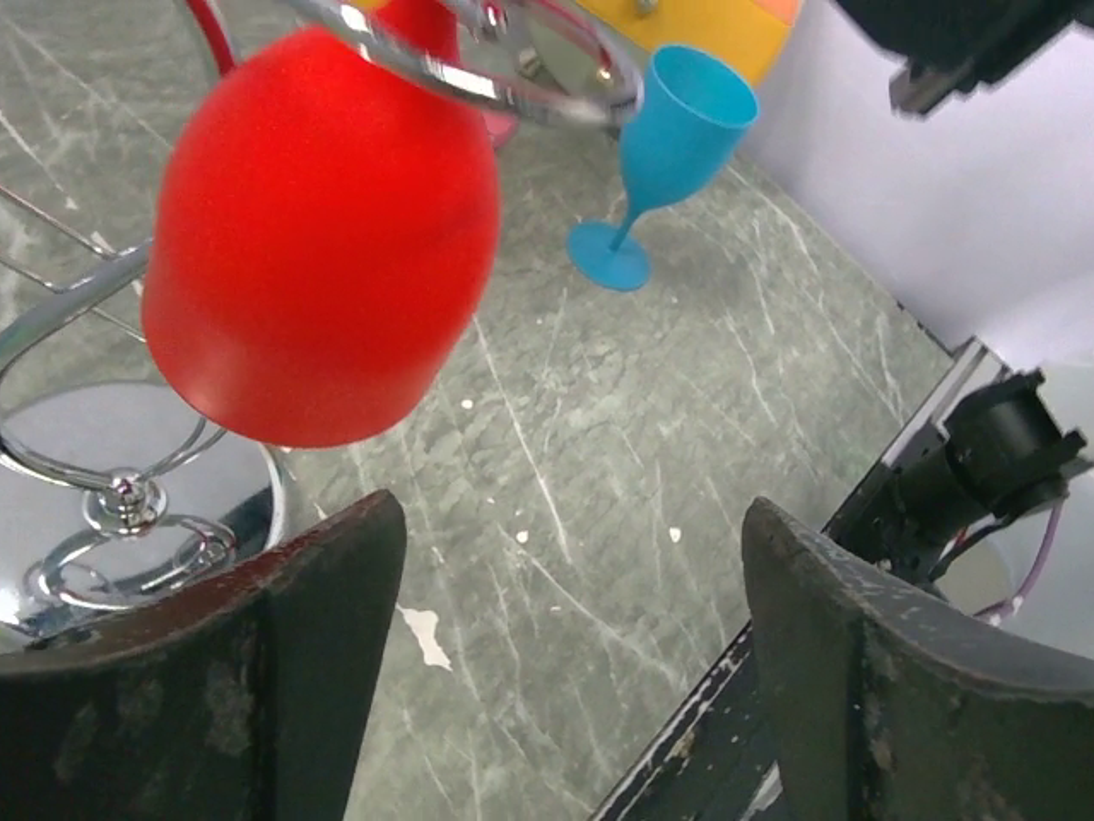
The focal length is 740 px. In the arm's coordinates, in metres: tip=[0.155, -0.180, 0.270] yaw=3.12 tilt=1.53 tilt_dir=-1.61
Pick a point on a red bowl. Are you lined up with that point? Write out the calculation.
Red bowl: pixel (322, 240)
Going straight down, the gripper lands at: (346, 756)
Gap right in the picture ≈ -0.060 m
Gap up in the picture ≈ 0.043 m
Picture right, in the arm's axes = (cos(yaw), sin(yaw)) = (cos(3.12), sin(3.12)) = (-1.000, 0.022)
Picture up, in the arm's axes = (-sin(yaw), cos(yaw)) = (-0.022, -1.000)
Move = gap right × picture right + gap up × picture up = -0.060 × (-1.000, 0.022) + 0.043 × (-0.022, -1.000) = (0.059, -0.044) m
Target = tip + move = (0.155, -0.180) + (0.059, -0.044) = (0.214, -0.224) m
Distance to move = √(0.059² + (-0.044)²) = 0.074 m
Lined up (within 0.02 m)? 0.074 ≥ 0.02, so no
